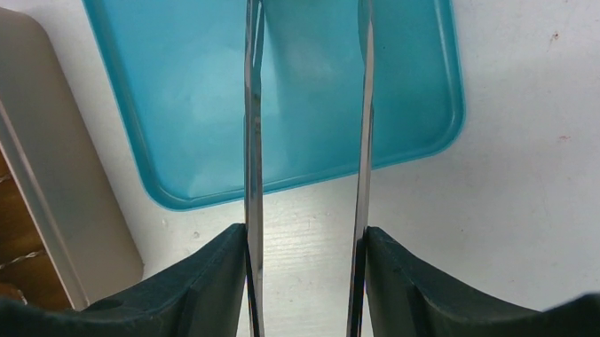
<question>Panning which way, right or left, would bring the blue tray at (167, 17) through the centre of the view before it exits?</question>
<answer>Left</answer>
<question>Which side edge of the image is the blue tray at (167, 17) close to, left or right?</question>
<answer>Left</answer>
